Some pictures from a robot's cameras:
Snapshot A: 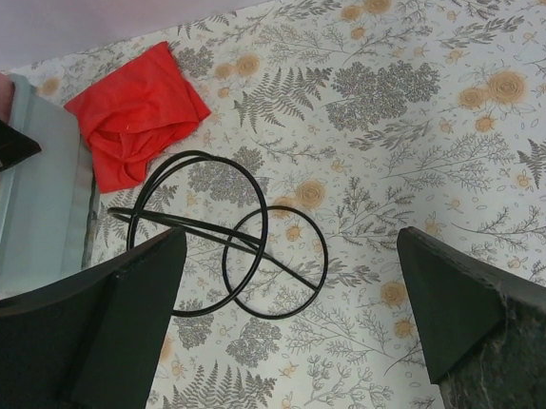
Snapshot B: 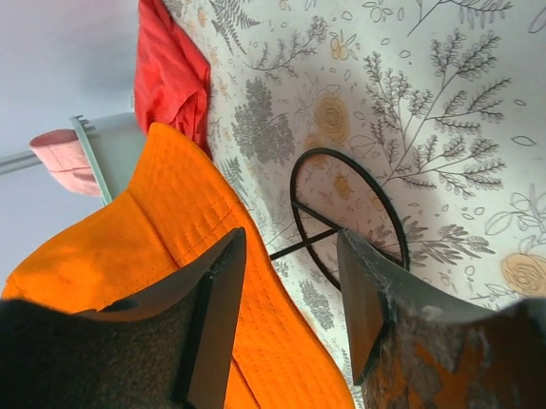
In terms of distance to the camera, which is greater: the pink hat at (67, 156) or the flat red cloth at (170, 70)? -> The pink hat.
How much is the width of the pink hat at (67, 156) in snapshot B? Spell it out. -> Fifty-eight millimetres.
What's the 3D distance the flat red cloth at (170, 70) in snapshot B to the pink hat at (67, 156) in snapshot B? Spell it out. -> Two hundred thirty millimetres.
